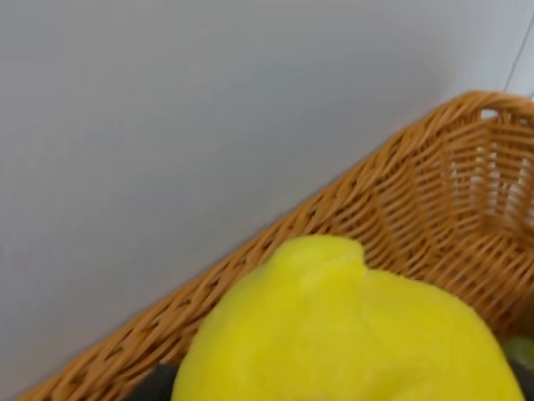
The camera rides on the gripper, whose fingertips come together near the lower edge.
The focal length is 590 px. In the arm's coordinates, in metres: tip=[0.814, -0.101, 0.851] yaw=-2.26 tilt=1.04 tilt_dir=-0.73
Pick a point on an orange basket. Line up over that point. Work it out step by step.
Orange basket: at (431, 194)
Going straight down, the gripper lands at: (335, 381)
Error right in the picture ≈ 0.054 m
Error up in the picture ≈ 0.123 m
Picture right, in the arm's axes = (cos(yaw), sin(yaw)) = (cos(-2.26), sin(-2.26)) = (-0.636, -0.772)
Picture up, in the arm's axes = (-sin(yaw), cos(yaw)) = (0.772, -0.636)
Move = error right · picture right + error up · picture up = 0.054 · (-0.636, -0.772) + 0.123 · (0.772, -0.636) = (0.061, -0.120) m
Target = tip + move = (0.814, -0.101) + (0.061, -0.120) = (0.875, -0.221) m
Length of the move = √(0.061² + (-0.120)²) = 0.135 m
Lined up before moving (within 0.02 m)? 0.135 ≥ 0.02, so no
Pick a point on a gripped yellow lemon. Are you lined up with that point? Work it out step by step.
Gripped yellow lemon: at (349, 389)
Going straight down, the gripper lands at: (335, 381)
Error right in the picture ≈ -0.003 m
Error up in the picture ≈ -0.020 m
Picture right, in the arm's axes = (cos(yaw), sin(yaw)) = (cos(-2.26), sin(-2.26)) = (-0.636, -0.772)
Picture up, in the arm's axes = (-sin(yaw), cos(yaw)) = (0.772, -0.636)
Move = error right · picture right + error up · picture up = -0.003 · (-0.636, -0.772) + (-0.020) · (0.772, -0.636) = (-0.014, 0.015) m
Target = tip + move = (0.814, -0.101) + (-0.014, 0.015) = (0.800, -0.086) m
Length of the move = √((-0.014)² + 0.015²) = 0.021 m
Lined up (within 0.02 m)? 0.021 ≥ 0.02, so no
